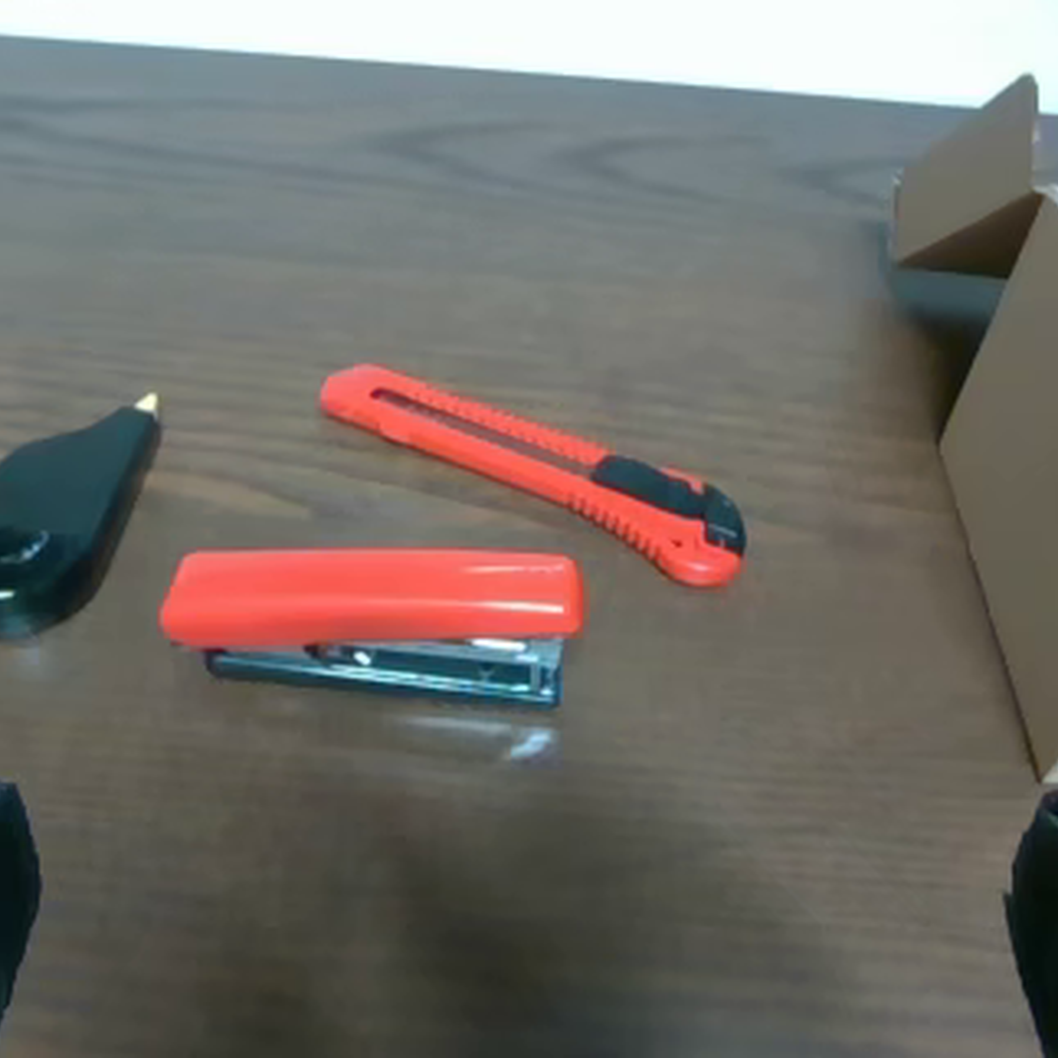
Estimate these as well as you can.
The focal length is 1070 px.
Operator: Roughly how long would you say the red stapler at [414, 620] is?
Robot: 0.100 m.
